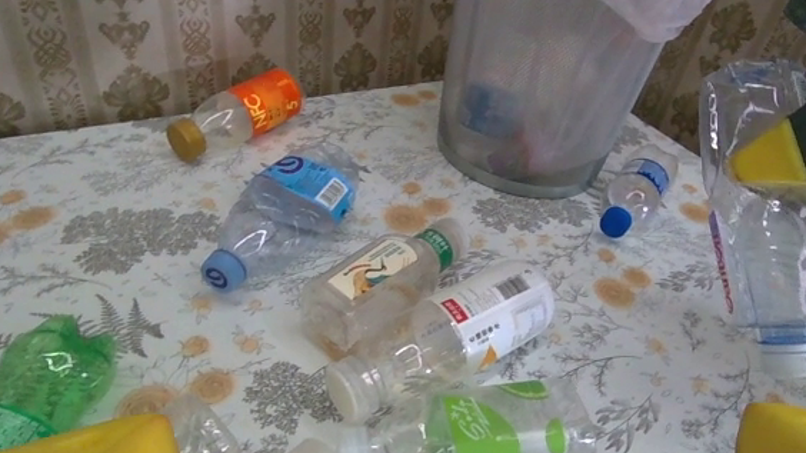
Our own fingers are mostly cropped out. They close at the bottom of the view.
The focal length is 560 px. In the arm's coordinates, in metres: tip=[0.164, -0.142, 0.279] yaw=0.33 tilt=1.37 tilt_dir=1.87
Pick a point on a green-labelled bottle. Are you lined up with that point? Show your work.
Green-labelled bottle: at (55, 370)
Going straight down, the gripper lands: below the picture
Error right in the picture ≈ -0.198 m
Error up in the picture ≈ 0.152 m
Picture right, in the arm's axes = (cos(yaw), sin(yaw)) = (cos(0.33), sin(0.33)) = (0.946, 0.324)
Picture up, in the arm's axes = (-sin(yaw), cos(yaw)) = (-0.324, 0.946)
Move = error right * picture right + error up * picture up = -0.198 * (0.946, 0.324) + 0.152 * (-0.324, 0.946) = (-0.237, 0.080) m
Goal = tip + move = (0.164, -0.142) + (-0.237, 0.080) = (-0.073, -0.062) m
Length of the move = sqrt((-0.237)^2 + 0.080^2) = 0.250 m
Lined up (within 0.02 m)? 0.250 >= 0.02, so no
